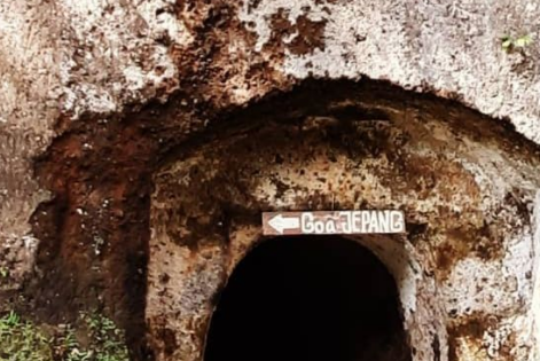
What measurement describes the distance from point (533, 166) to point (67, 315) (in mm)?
1825

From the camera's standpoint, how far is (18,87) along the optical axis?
13.3ft

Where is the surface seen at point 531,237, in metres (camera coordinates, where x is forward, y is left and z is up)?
(4.62, -1.06, -0.23)

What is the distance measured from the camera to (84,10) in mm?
4102

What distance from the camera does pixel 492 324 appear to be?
183 inches

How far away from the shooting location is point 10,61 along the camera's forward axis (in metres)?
4.06

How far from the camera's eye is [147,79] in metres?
4.10

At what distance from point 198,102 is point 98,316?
33.1 inches

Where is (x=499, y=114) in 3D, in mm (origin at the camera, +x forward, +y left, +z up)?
(4220, -845, 246)

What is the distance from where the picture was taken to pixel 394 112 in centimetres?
447

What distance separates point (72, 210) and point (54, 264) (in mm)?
202

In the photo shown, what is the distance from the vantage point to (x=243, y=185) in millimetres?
4701

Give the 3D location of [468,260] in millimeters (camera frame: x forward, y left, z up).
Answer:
(4726, -822, -332)

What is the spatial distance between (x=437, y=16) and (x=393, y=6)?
166mm

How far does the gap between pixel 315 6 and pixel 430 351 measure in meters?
1.69

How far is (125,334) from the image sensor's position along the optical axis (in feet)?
13.5

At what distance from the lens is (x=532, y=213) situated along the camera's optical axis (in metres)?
4.59

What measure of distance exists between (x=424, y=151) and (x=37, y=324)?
1734mm
